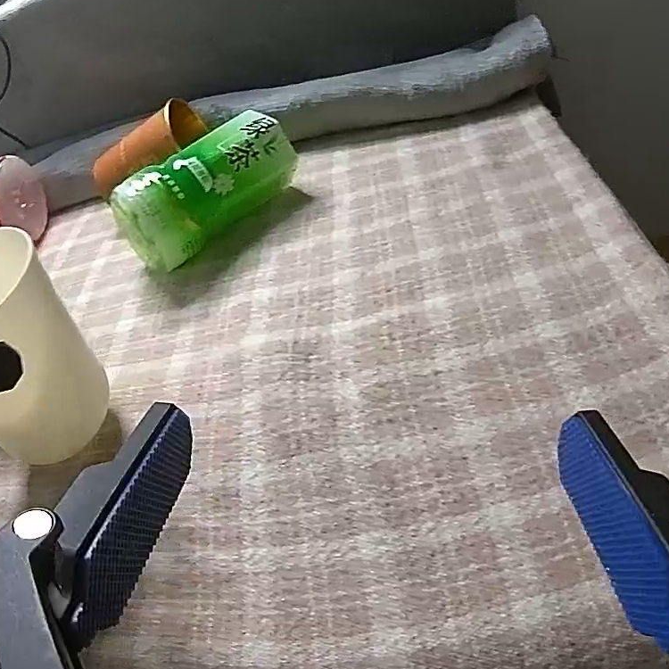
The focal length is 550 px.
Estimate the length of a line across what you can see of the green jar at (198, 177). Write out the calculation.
Physical size ≈ 5.8 cm
Opposite edges: (181, 151), (231, 225)
Apparent size = √((231 - 181)² + (225 - 151)²) = 89 px
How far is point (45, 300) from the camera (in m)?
0.208
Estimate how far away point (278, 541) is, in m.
0.196
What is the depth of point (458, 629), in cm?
15.6
